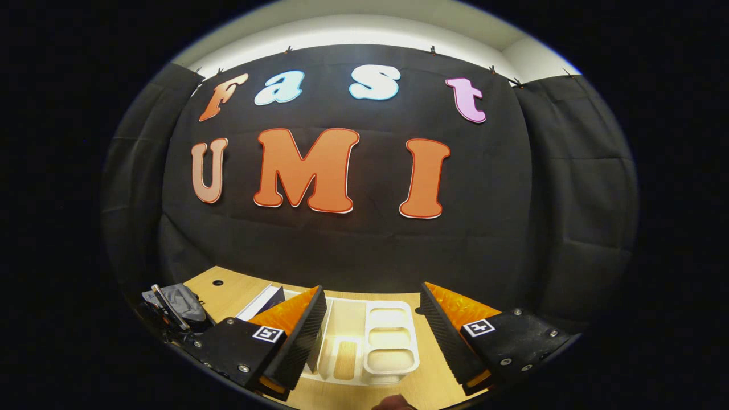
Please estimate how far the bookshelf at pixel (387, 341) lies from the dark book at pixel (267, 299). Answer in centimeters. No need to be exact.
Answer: 25
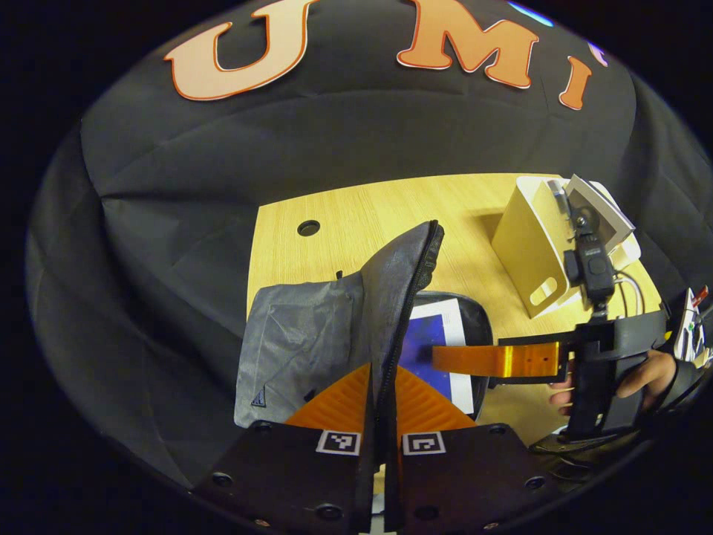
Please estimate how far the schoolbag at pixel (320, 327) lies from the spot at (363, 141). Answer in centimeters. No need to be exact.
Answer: 46
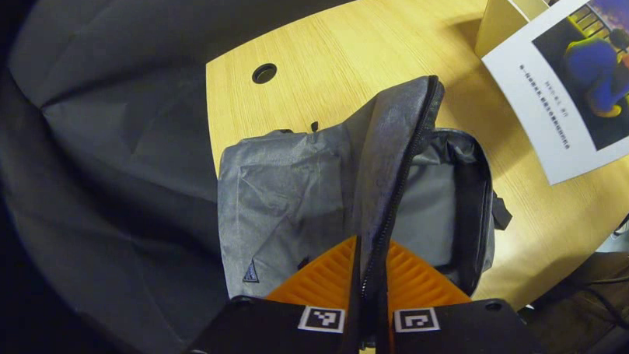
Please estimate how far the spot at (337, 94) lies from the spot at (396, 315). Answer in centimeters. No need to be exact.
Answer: 39
